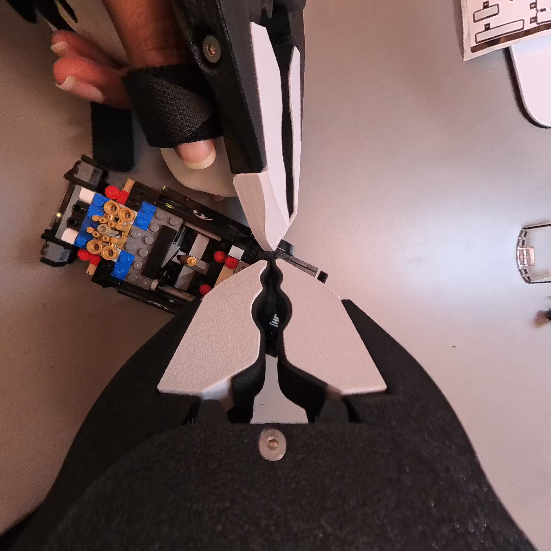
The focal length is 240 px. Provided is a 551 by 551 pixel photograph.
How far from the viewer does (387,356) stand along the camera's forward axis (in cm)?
7.3

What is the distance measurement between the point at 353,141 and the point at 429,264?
0.369 feet

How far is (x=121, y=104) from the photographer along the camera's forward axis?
0.354 feet

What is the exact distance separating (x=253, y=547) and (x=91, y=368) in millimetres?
181

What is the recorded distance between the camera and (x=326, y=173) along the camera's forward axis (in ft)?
0.576

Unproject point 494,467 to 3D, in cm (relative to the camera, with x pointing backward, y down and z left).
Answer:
(-21.9, 17.6, -20.1)

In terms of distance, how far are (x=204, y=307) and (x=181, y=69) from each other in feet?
0.258

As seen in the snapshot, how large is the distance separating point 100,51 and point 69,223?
0.285 ft

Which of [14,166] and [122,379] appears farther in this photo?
[14,166]

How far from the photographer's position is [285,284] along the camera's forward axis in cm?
10.5

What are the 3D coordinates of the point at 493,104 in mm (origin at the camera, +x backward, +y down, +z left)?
(-187, -132, -168)

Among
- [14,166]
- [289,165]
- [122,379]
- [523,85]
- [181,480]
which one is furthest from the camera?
[523,85]

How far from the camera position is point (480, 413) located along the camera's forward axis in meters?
0.212

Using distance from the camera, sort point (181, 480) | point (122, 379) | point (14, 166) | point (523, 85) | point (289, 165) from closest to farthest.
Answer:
point (181, 480), point (122, 379), point (289, 165), point (14, 166), point (523, 85)

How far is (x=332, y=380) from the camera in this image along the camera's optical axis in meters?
0.066

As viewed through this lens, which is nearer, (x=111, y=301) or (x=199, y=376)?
(x=199, y=376)

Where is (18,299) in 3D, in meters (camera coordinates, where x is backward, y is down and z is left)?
(-0.155, 0.016, 0.170)

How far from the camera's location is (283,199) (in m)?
0.117

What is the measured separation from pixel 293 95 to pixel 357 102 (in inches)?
3.47

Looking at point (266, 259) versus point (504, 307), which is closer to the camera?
point (266, 259)

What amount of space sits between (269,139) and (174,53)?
0.038m

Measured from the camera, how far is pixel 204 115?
82 mm

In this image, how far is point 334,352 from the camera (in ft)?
0.244
